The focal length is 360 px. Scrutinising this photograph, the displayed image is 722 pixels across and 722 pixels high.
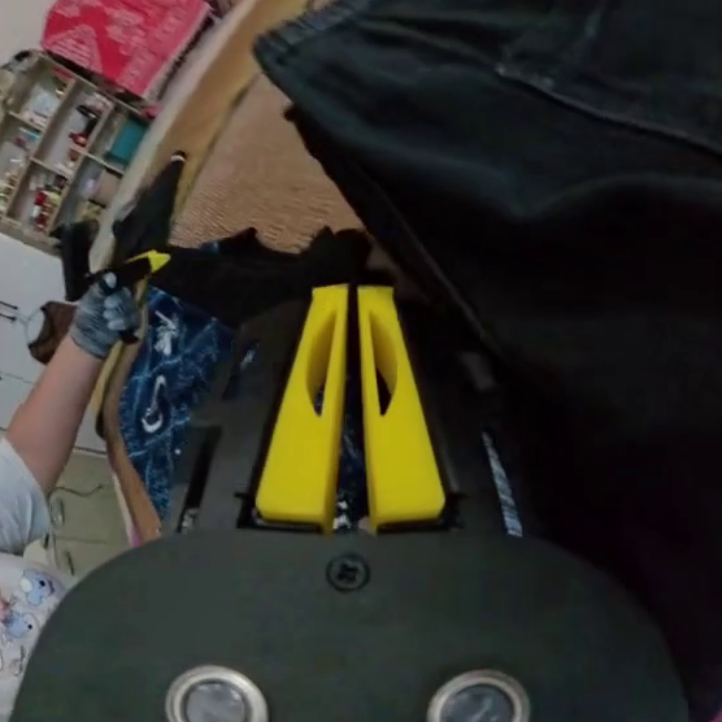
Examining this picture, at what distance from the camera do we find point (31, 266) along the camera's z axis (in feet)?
6.704

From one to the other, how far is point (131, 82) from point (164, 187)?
2.428 m

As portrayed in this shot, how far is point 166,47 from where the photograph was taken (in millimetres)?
1964

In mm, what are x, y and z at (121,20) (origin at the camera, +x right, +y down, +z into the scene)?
(-1920, -2527, 1632)

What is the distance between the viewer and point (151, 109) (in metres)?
2.267

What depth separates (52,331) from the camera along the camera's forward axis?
2464mm

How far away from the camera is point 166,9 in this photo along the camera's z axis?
1.756 meters

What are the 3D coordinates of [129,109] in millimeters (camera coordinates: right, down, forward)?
(-2121, -2143, 2357)

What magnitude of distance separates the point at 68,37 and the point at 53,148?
3.239 feet

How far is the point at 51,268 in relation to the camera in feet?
7.122

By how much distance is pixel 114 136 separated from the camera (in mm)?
2412

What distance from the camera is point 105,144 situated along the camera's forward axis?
7.964ft

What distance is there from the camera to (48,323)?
2419 mm

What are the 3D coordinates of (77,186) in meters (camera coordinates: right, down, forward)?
(-2.574, -1.434, 2.429)
